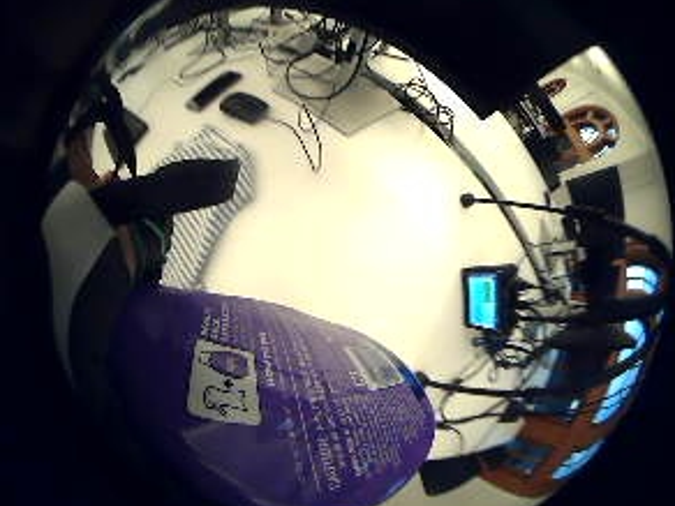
Question: More than 13 cm between the camera and the spot at pixel (354, 95)? Write 1 for yes and 0 for no.
Answer: 1

Question: More than 80 cm between the camera and the spot at pixel (394, 105)? Write 1 for yes and 0 for no.
Answer: 0

Question: More than 60 cm between the camera and the spot at pixel (391, 301)? Write 1 for yes and 0 for no.
Answer: 0

Question: More than 11 cm between the camera and the spot at pixel (213, 144)? Write 1 for yes and 0 for no.
Answer: 1

